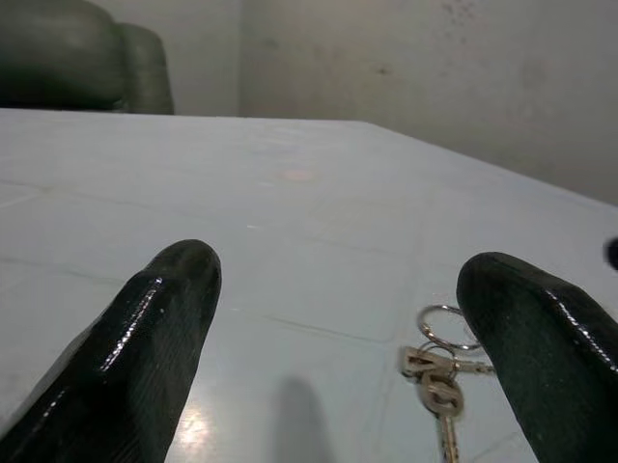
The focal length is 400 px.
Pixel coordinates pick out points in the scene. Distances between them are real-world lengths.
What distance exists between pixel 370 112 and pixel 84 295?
3.056 feet

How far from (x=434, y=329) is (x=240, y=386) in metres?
0.12

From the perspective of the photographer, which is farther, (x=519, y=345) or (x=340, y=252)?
(x=340, y=252)

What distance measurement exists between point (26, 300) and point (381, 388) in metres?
0.19

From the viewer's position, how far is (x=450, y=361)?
0.20 meters

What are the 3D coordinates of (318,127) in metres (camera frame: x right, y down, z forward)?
(0.009, -0.204, 0.801)

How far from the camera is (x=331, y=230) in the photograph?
0.34m

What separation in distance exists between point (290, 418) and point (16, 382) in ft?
0.38

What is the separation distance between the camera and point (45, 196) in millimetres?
333

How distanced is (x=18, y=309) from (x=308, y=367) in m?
0.15

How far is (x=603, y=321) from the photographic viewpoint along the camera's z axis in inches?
2.55

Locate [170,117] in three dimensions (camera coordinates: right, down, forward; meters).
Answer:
(-0.258, -0.198, 0.699)

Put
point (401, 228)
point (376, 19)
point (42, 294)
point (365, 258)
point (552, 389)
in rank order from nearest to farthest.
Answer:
1. point (552, 389)
2. point (42, 294)
3. point (365, 258)
4. point (401, 228)
5. point (376, 19)

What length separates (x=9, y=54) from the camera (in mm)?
1033

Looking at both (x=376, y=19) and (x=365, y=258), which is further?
(x=376, y=19)

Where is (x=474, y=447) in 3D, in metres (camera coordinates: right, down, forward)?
(0.066, 0.090, 0.157)

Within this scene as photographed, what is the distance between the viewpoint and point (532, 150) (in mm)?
790

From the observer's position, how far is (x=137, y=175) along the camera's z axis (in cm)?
40.7

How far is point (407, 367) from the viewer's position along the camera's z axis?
195 millimetres

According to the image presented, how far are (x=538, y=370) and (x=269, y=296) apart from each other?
180 mm

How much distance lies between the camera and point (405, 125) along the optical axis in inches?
37.53

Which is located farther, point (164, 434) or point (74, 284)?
point (74, 284)

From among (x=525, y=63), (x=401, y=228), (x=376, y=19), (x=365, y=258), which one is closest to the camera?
(x=365, y=258)
